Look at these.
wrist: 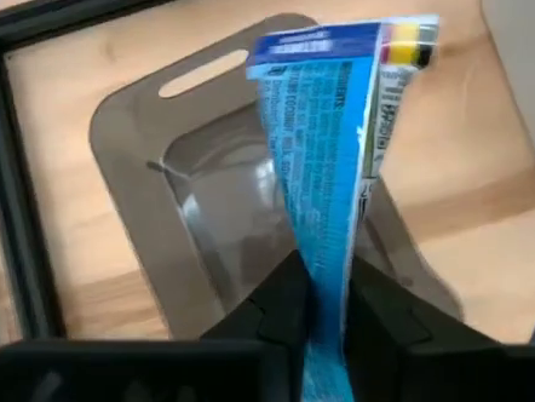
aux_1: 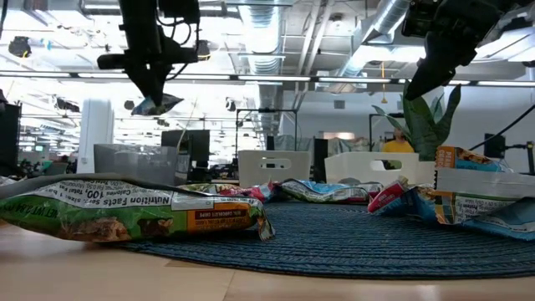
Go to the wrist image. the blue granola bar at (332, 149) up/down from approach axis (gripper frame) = up by 1.5 inches
